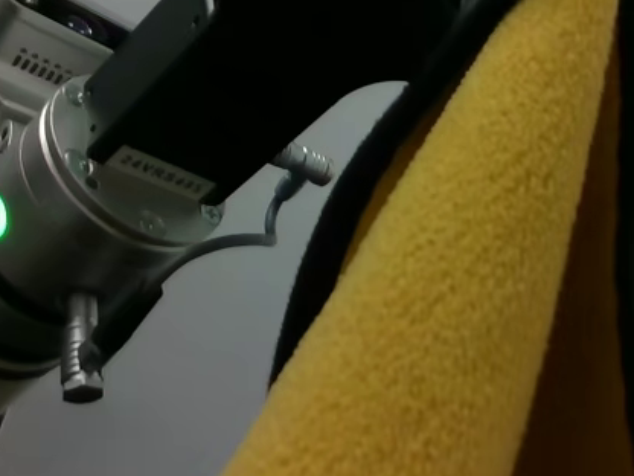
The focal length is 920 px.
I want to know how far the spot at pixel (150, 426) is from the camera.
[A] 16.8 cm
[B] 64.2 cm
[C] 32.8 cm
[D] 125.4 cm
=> [B]
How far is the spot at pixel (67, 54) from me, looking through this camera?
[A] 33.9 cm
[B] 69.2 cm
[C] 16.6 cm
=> [A]
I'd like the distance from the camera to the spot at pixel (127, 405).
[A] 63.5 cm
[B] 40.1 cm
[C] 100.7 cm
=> [A]
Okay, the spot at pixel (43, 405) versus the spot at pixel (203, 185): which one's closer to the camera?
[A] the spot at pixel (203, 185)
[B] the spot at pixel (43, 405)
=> [A]
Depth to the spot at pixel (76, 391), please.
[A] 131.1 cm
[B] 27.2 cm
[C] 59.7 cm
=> [B]
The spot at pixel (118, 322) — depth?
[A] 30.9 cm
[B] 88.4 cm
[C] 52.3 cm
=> [A]
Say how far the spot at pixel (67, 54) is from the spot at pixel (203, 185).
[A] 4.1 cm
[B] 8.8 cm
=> [B]
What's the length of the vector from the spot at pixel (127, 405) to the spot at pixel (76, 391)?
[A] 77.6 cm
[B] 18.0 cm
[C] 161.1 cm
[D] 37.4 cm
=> [D]
